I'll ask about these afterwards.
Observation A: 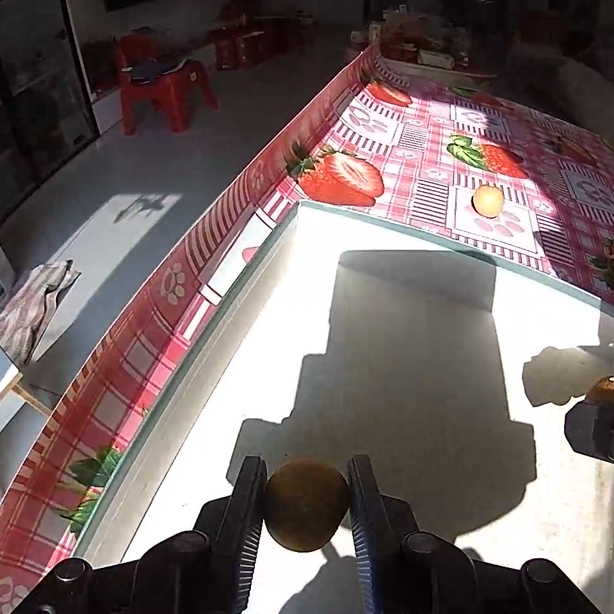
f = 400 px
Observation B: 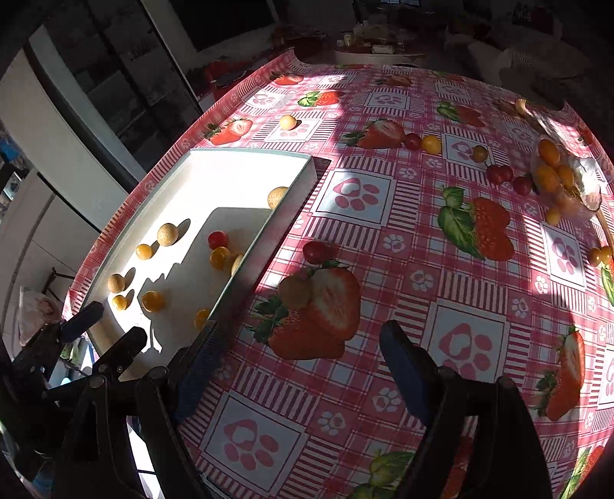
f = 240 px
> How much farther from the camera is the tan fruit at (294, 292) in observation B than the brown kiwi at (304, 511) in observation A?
6.6 cm.
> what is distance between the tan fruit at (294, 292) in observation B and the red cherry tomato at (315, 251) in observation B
About 3.8 cm.
